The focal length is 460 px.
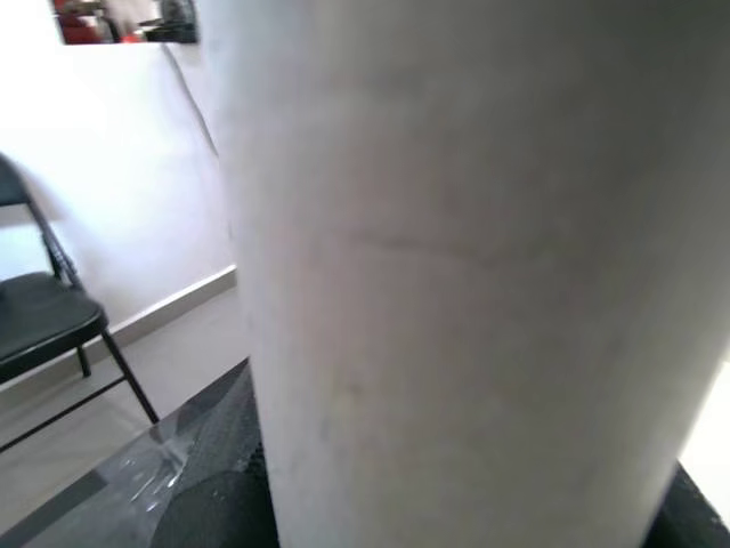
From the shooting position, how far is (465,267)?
45mm

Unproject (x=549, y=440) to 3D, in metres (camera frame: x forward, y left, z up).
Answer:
(0.052, -0.020, -0.019)

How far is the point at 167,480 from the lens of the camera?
8.40 inches

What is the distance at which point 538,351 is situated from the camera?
0.156ft

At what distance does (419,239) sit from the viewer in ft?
0.147

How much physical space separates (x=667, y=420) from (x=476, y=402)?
25 millimetres

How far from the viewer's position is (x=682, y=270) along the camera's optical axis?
46 millimetres

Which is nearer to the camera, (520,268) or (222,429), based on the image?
(520,268)

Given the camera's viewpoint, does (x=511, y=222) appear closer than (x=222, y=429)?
Yes

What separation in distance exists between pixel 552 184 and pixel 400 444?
0.033 m

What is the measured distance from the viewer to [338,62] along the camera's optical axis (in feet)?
0.136

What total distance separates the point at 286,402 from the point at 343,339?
1.4 cm

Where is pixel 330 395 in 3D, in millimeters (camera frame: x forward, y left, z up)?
(54, 4, -15)

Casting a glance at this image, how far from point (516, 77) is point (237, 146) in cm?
2.9

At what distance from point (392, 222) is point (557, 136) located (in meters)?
0.016

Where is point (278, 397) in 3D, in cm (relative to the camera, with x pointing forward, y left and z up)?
(5.9, 1.1, -1.6)

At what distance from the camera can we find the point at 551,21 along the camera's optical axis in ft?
0.119

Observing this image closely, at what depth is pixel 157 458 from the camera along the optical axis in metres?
0.224

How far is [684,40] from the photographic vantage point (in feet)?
0.120
